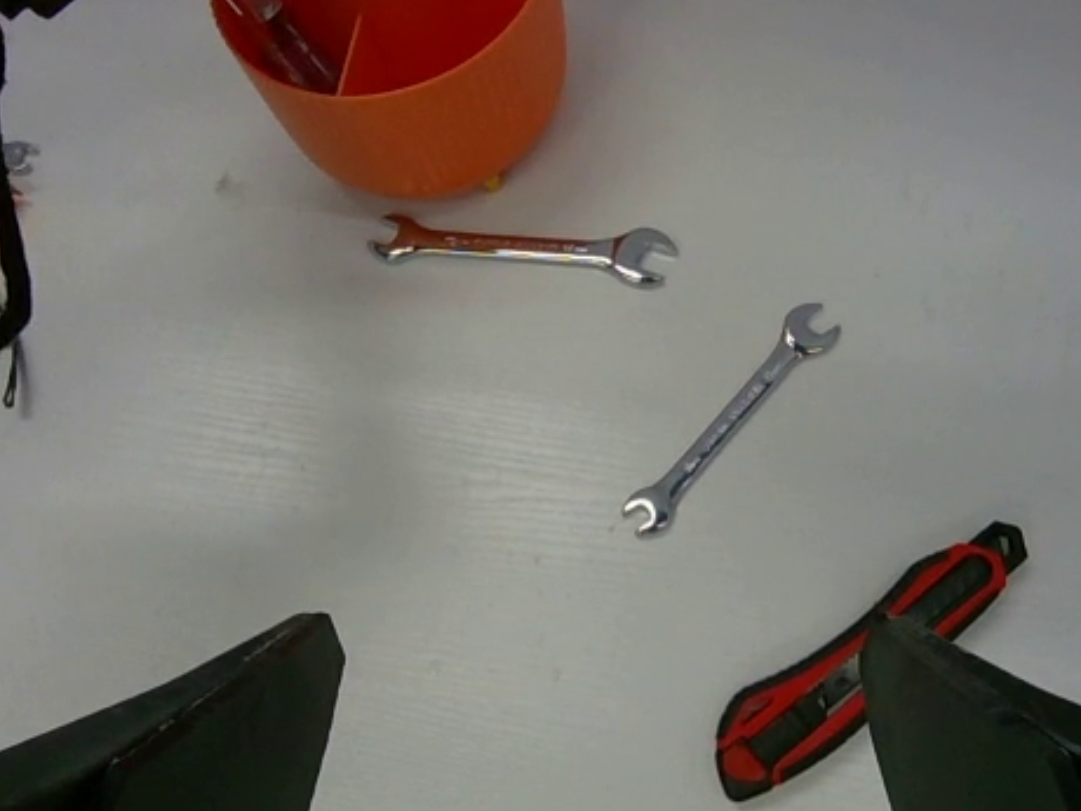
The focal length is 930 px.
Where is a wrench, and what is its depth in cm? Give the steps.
Location: (797, 344)
Endpoints: (645, 513), (811, 330)
Apparent span = sqrt((811 - 645)^2 + (513 - 330)^2) = 247 px
Actual span ≈ 11.3 cm
Depth = focal length * actual span / apparent span = 930 * 11.3 / 247 = 42.5 cm
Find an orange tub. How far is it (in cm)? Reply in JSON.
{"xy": [442, 38], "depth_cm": 39.9}
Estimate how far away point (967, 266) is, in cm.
42.5
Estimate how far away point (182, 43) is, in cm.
50.3
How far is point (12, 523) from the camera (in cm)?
43.8
